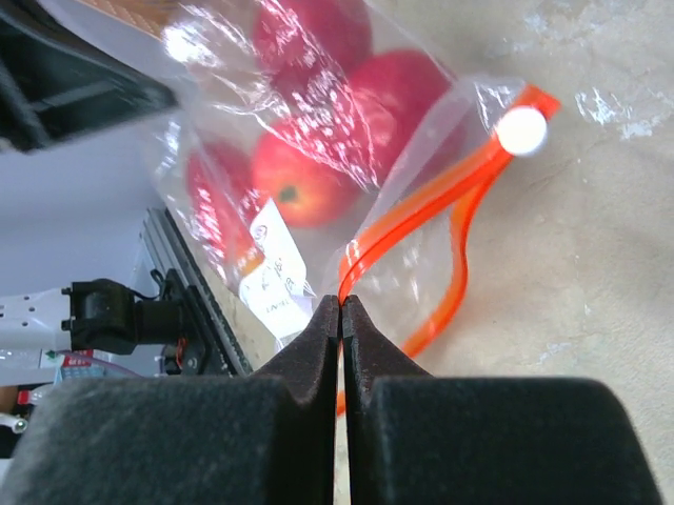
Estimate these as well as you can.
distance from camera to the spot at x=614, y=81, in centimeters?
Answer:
21 centimeters
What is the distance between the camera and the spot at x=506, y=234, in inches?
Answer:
10 inches
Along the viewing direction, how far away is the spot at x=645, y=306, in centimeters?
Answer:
20 centimeters
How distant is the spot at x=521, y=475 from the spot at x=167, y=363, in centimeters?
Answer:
68 centimeters
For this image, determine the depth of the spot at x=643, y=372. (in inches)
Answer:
8 inches
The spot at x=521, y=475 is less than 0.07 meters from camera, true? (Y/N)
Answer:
Y
